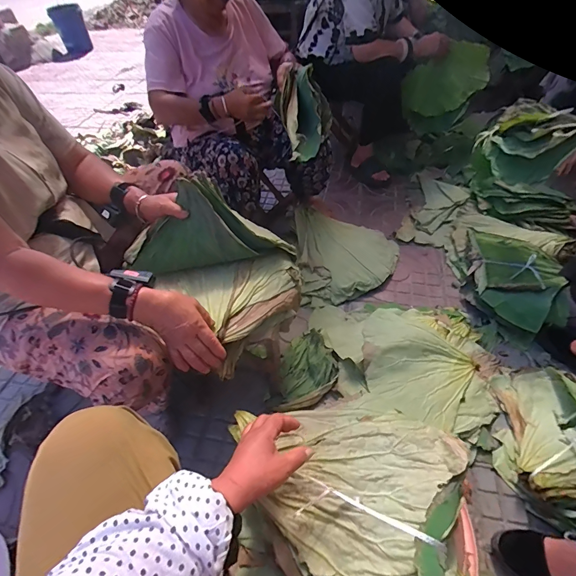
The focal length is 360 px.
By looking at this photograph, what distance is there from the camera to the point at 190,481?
408mm

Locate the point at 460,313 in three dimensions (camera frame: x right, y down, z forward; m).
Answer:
(0.536, 0.078, 1.102)

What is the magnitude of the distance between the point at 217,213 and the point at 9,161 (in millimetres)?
348

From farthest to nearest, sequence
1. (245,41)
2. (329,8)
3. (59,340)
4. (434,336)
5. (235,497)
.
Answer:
(329,8) > (245,41) > (434,336) > (59,340) > (235,497)

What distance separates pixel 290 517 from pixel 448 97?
1674 millimetres

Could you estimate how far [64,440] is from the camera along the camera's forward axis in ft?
1.363

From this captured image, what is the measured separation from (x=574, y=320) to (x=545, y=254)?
0.252m

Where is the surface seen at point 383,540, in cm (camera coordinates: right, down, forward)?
(13.7, 36.3, 51.1)

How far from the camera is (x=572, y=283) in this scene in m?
1.005

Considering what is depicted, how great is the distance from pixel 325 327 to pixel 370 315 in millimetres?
141

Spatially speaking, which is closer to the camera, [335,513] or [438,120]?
[335,513]

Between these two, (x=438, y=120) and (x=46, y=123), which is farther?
(x=438, y=120)

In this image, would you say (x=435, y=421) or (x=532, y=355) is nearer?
(x=435, y=421)

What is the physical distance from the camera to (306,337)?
105.0cm

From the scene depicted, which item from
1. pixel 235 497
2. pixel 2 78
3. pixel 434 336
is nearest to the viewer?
pixel 235 497

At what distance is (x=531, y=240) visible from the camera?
3.952ft

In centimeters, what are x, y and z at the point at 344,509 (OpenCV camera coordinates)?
(8.6, 33.8, 54.2)

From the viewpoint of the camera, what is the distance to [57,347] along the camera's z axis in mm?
589

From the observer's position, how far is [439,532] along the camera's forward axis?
1.537 feet

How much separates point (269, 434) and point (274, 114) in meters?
1.101

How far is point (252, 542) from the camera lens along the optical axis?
569 millimetres

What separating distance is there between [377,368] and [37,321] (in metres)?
0.732

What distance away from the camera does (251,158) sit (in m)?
1.045
